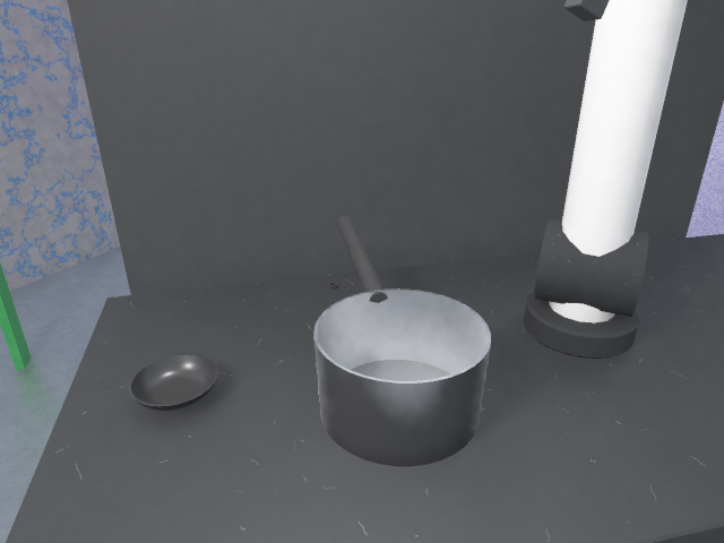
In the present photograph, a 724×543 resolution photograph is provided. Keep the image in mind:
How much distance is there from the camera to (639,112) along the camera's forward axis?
21.18 inches

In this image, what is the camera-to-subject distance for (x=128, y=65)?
824mm

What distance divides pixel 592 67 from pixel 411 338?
346 mm

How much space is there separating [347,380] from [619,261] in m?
0.345

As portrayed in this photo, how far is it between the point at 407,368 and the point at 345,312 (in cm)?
10.3

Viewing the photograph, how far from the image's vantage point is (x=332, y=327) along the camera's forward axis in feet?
1.860

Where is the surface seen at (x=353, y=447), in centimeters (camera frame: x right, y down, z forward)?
(-0.8, 16.3, 49.6)

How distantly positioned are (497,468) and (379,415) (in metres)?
0.121

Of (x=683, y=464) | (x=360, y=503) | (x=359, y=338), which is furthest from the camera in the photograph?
(x=359, y=338)

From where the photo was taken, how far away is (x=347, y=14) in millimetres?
864

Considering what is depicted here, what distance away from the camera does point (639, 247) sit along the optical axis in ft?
1.966

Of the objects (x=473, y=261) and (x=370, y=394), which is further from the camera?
(x=473, y=261)

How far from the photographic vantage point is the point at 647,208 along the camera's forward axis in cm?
116.0

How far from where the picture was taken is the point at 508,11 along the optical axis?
91.9 centimetres

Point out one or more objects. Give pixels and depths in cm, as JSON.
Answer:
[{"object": "pot", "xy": [398, 352], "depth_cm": 62.7}]

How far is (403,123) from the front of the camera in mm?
960

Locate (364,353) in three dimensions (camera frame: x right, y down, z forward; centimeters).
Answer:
(0.3, 9.4, 61.8)

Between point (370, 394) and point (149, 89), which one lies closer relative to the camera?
point (370, 394)
